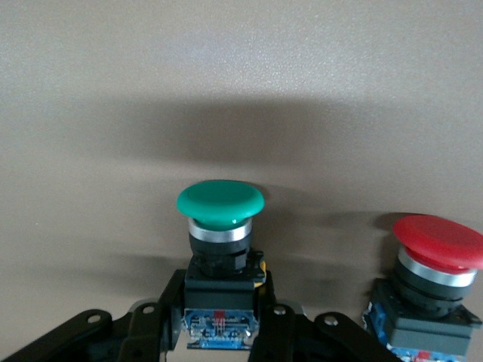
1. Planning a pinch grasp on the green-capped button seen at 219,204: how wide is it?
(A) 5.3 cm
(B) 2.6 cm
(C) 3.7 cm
(C) 3.7 cm
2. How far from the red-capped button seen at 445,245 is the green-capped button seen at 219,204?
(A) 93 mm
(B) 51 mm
(A) 93 mm
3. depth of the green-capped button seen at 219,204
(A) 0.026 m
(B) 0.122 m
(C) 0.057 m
(B) 0.122 m
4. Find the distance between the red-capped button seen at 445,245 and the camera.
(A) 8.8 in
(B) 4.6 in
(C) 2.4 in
(B) 4.6 in
